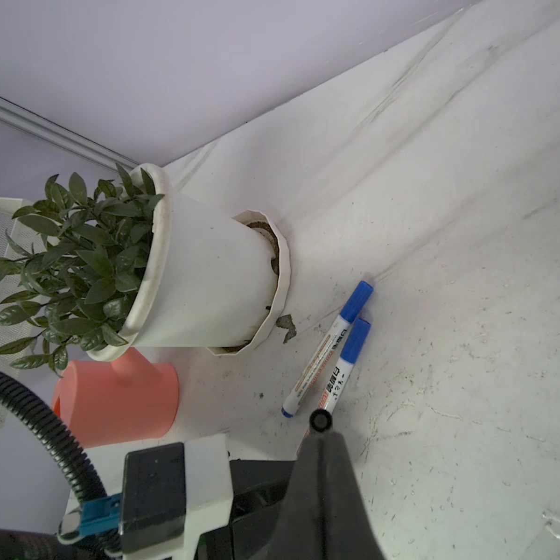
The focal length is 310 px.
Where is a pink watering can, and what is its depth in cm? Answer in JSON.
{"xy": [115, 401], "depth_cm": 36.9}
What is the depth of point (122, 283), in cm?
22.3
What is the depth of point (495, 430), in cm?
19.5
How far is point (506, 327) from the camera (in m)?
0.20
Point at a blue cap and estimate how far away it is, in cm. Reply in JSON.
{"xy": [361, 294], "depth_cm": 26.6}
